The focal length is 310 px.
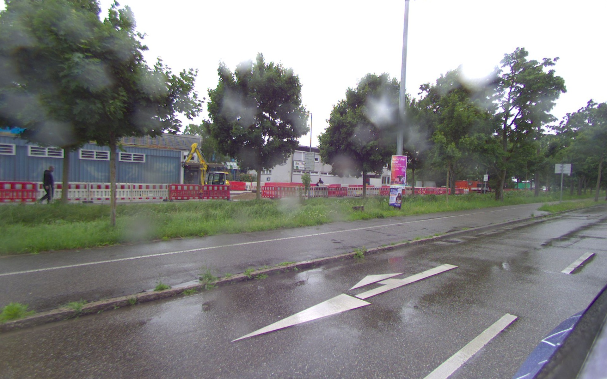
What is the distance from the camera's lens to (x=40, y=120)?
6.78 m

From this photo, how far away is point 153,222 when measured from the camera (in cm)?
788

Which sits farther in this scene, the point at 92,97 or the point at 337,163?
the point at 337,163

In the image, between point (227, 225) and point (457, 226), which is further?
point (457, 226)

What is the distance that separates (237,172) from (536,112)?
3910 centimetres

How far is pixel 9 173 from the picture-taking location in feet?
76.0

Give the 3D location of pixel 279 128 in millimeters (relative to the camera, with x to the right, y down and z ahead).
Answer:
(-1221, -3467, 19616)

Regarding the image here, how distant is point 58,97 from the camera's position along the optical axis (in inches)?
288

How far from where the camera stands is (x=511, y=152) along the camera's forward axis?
24.5m

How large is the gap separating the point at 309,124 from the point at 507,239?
14.2 m

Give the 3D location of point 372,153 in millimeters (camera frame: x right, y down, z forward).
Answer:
(5488, -2368, 23611)

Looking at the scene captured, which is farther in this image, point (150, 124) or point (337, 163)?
point (337, 163)

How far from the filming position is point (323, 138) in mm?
25425

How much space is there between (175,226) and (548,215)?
755 inches

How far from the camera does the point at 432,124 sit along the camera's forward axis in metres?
32.9

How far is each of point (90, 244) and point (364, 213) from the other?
31.3 ft

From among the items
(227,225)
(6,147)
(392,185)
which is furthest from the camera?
(6,147)

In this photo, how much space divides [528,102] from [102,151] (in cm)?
3754

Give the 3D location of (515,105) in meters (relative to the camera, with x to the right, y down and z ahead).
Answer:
(18.19, -6.55, 26.42)

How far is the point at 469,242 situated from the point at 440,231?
114 centimetres

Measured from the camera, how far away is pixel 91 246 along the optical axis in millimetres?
6611

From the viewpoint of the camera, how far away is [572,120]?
58.7m

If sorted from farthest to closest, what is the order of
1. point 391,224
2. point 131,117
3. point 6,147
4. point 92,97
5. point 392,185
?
point 6,147
point 392,185
point 391,224
point 131,117
point 92,97
